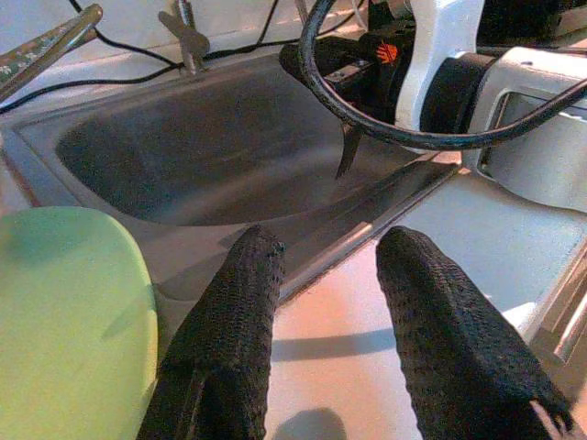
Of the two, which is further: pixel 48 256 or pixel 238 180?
pixel 238 180

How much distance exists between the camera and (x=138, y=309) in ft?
0.419

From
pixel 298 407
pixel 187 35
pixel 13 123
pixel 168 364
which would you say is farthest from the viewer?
pixel 187 35

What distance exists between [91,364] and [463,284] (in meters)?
0.113

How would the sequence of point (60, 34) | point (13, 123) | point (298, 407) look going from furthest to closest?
point (13, 123), point (60, 34), point (298, 407)

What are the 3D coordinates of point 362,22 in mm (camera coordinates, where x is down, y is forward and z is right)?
(-346, 644, 114)

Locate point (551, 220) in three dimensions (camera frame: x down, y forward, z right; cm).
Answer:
(0.0, 15.9, 10.9)

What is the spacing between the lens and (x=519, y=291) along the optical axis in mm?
133

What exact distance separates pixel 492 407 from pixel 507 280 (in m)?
0.097

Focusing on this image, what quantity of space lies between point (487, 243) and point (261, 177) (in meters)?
0.465

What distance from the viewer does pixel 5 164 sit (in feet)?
0.997

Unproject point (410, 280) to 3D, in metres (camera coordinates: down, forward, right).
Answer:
(0.013, 0.078, 0.024)

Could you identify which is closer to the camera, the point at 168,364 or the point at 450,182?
the point at 168,364

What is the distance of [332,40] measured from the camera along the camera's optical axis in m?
0.210

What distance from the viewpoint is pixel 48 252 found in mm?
165

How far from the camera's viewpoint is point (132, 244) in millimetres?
156

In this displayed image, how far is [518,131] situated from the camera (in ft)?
0.476

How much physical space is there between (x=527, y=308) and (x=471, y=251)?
0.098 ft

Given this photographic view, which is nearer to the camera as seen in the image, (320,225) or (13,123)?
(320,225)

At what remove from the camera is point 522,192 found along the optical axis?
0.561ft

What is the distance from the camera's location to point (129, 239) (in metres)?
0.159

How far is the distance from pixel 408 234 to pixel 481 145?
3.04 inches
